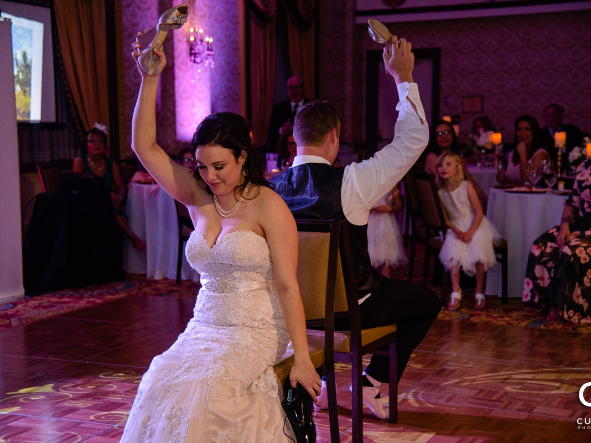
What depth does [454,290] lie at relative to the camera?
521 cm

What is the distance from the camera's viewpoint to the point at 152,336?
4.42 m

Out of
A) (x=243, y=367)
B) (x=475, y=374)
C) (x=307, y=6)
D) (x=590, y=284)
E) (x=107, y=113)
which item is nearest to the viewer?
(x=243, y=367)

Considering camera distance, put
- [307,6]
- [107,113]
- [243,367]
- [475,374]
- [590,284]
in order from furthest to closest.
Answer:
[307,6]
[107,113]
[590,284]
[475,374]
[243,367]

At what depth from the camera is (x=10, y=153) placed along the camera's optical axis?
5.52m

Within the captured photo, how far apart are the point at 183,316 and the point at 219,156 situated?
2877 millimetres

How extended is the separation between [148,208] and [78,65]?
2354 millimetres

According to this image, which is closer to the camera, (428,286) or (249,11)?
(428,286)

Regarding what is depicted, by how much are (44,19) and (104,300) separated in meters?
3.47

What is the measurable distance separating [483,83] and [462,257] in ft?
21.4

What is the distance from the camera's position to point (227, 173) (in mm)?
2251

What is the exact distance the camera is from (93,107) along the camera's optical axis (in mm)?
7923

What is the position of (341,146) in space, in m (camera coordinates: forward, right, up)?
(11.40, 0.75, 1.21)

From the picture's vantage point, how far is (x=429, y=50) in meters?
11.2

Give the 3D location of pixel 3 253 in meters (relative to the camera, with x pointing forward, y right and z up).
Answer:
(5.51, -2.26, -0.25)

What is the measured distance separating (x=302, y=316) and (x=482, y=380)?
1715mm

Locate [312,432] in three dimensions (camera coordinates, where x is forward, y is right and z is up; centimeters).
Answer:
(211, 5, -63)

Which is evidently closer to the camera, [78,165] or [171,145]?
[78,165]

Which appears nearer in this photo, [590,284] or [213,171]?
[213,171]

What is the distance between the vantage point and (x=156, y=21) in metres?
8.14

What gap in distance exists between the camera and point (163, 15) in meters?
2.16

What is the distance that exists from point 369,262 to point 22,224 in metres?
4.88

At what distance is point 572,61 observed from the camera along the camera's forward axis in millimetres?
10455
